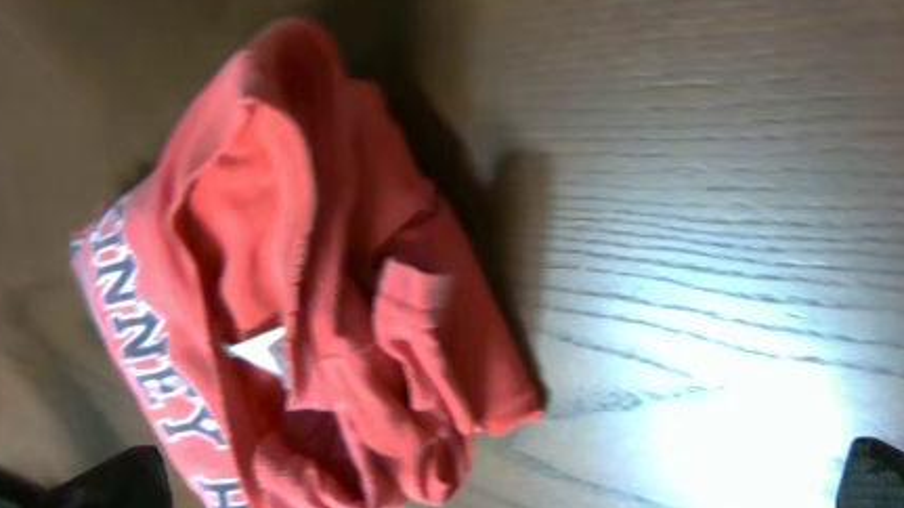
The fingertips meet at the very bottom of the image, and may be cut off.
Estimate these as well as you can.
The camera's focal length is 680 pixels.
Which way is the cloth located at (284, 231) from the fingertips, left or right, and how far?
Something like 71 mm to the left.

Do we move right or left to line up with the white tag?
Pretty sure it's left.

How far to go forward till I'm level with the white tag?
145 mm forward.

